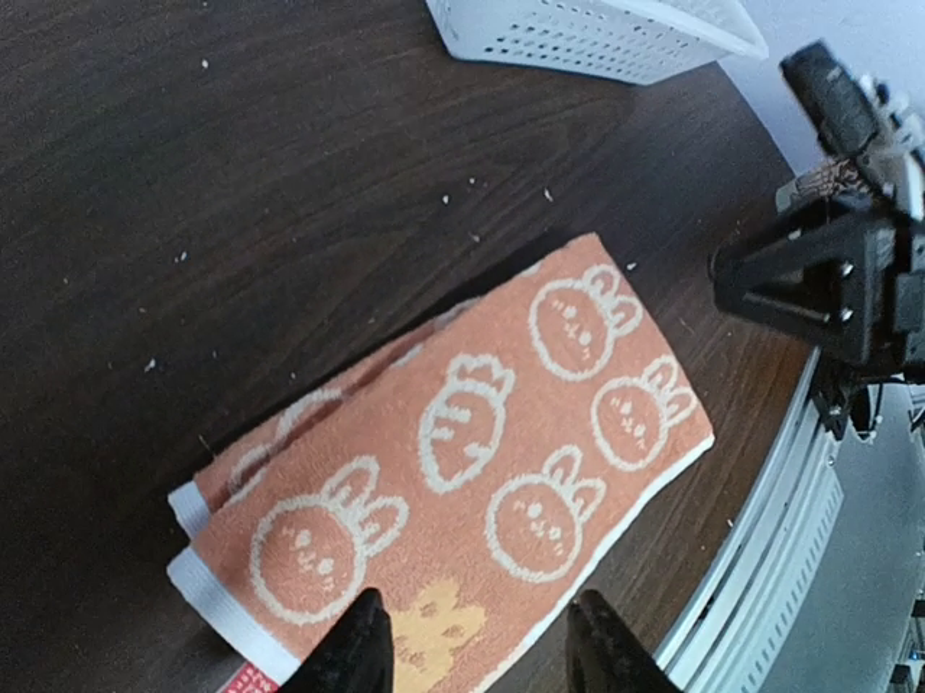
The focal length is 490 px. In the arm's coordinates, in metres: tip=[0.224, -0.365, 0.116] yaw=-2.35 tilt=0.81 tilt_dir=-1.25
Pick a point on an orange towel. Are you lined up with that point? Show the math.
Orange towel: pixel (480, 469)
Spot straight below the gripper: (374, 557)
Error right in the image ≈ 0.044 m
Error up in the image ≈ 0.036 m
Image right, in the arm's axes = (cos(yaw), sin(yaw)) = (cos(-2.35), sin(-2.35)) = (-0.703, -0.711)
Image up, in the arm's axes = (-sin(yaw), cos(yaw)) = (0.711, -0.703)
Move = error right * image right + error up * image up = 0.044 * (-0.703, -0.711) + 0.036 * (0.711, -0.703) = (-0.005, -0.057) m
New position = tip + move = (0.224, -0.365) + (-0.005, -0.057) = (0.219, -0.422) m
Length of the move = sqrt((-0.005)^2 + (-0.057)^2) = 0.057 m
Lined up (within 0.02 m)? 0.057 >= 0.02, so no
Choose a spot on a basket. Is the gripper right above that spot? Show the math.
Basket: pixel (638, 42)
Spot straight below the gripper: (374, 557)
Error right in the image ≈ 0.130 m
Error up in the image ≈ 0.295 m
Image right, in the arm's axes = (cos(yaw), sin(yaw)) = (cos(-2.35), sin(-2.35)) = (-0.703, -0.711)
Image up, in the arm's axes = (-sin(yaw), cos(yaw)) = (0.711, -0.703)
Move = error right * image right + error up * image up = 0.130 * (-0.703, -0.711) + 0.295 * (0.711, -0.703) = (0.118, -0.300) m
New position = tip + move = (0.224, -0.365) + (0.118, -0.300) = (0.342, -0.665) m
Length of the move = sqrt(0.118^2 + (-0.300)^2) = 0.322 m
Lined up (within 0.02 m)? 0.322 >= 0.02, so no
